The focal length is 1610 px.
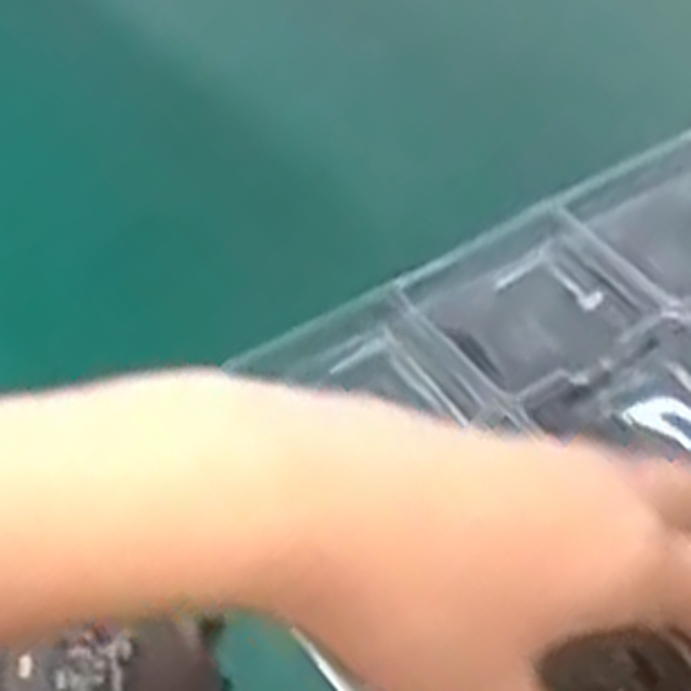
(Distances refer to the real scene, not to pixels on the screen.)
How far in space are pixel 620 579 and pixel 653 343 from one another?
185 millimetres

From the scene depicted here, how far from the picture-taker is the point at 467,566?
328mm

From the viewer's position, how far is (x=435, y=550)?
32.3 centimetres

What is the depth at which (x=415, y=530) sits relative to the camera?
0.321 m

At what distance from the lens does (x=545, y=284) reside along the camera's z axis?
551 mm

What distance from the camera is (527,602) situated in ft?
1.111

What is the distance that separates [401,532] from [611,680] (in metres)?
0.139

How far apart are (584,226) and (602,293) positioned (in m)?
0.026

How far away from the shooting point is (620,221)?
0.576 m

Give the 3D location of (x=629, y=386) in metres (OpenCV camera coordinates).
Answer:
(0.090, 0.012, 0.519)

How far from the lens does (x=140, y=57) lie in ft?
3.105

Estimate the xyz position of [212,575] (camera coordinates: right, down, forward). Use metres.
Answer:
(-0.025, 0.042, 0.305)

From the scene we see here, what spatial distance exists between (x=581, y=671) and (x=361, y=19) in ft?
2.107

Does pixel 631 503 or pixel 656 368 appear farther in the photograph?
pixel 656 368

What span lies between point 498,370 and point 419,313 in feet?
0.107

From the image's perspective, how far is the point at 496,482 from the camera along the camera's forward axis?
1.104ft

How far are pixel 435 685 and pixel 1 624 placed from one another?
9.4 cm

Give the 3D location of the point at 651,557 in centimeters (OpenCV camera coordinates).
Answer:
(6.5, 4.5, 35.3)

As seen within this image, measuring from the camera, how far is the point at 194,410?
316 millimetres
